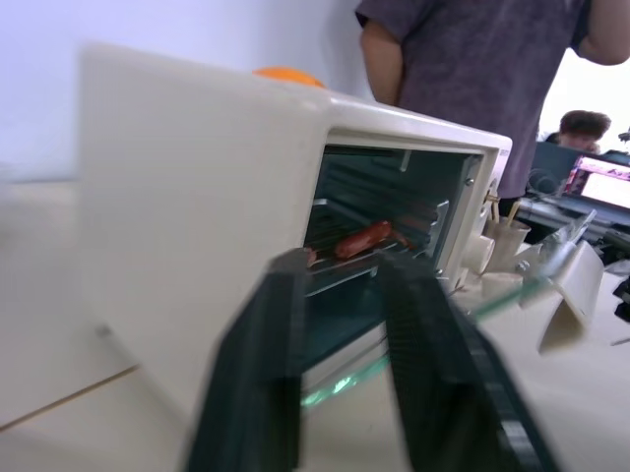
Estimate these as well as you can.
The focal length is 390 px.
Checking point 268,245 against the person at 472,70, the one with less depth is point 268,245.
The segment joining point 268,245 and point 305,189 has a length of 2.4 centimeters.
distance from point 342,243 to the person at 472,70 is roughly 65.0 centimeters
Depth comparison of point 567,26 and point 342,243: the farther is point 567,26.
From the camera's viewpoint, the farther of point 305,189 and point 519,127 is point 519,127.
